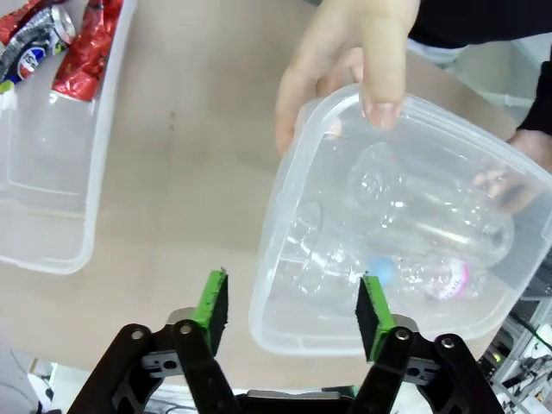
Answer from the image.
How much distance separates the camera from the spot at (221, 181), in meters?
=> 0.366m from the camera.
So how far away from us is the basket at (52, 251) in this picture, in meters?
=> I'd estimate 0.280m.
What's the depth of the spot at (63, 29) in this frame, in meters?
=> Close to 0.225m.
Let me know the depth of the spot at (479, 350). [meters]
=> The spot at (479, 350) sits about 0.684m away.
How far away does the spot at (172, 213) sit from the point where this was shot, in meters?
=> That's 0.365m.
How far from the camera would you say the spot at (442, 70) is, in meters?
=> 0.379m.
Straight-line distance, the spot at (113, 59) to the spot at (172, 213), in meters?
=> I get 0.200m.
